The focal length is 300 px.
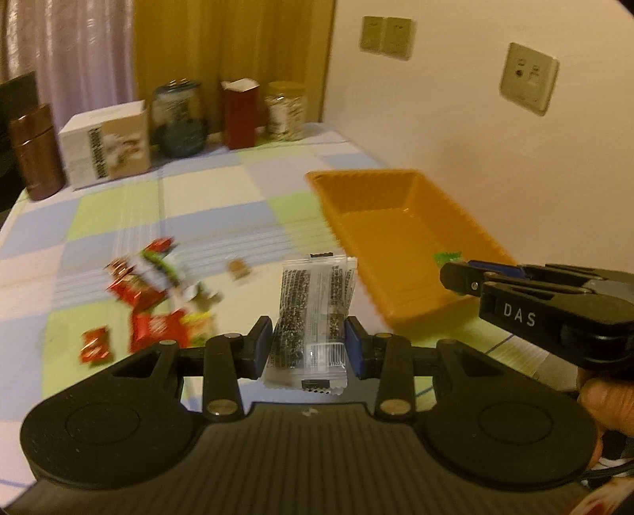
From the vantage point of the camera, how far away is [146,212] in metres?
0.43

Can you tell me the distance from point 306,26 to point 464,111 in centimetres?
47.9

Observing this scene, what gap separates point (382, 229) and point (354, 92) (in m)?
0.41

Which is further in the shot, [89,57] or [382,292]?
[89,57]

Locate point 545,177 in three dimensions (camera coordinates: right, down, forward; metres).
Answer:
(0.330, -0.103, 0.306)

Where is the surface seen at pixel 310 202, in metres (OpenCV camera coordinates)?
(0.003, -0.079, 0.483)

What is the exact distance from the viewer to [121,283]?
28.7 centimetres

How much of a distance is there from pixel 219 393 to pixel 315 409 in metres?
0.02

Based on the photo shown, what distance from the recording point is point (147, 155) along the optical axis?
0.52 metres

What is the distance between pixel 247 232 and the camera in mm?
415

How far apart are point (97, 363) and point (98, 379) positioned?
0.824 feet

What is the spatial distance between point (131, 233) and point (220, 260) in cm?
16.2

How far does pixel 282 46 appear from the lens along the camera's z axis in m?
0.62

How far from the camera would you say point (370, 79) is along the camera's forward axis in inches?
22.78

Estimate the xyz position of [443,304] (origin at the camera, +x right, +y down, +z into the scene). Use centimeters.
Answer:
(12.7, 5.0, 25.6)

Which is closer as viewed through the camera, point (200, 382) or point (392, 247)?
point (200, 382)

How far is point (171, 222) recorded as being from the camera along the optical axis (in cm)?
41.9

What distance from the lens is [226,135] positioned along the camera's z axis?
604 mm

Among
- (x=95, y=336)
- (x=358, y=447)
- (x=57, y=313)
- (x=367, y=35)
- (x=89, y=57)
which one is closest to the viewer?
(x=358, y=447)

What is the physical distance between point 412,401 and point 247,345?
0.06m

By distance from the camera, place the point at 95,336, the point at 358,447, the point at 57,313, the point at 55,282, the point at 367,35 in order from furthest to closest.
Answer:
the point at 367,35 → the point at 55,282 → the point at 57,313 → the point at 95,336 → the point at 358,447

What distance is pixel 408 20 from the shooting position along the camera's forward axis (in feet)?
1.37

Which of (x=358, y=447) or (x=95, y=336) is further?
(x=95, y=336)
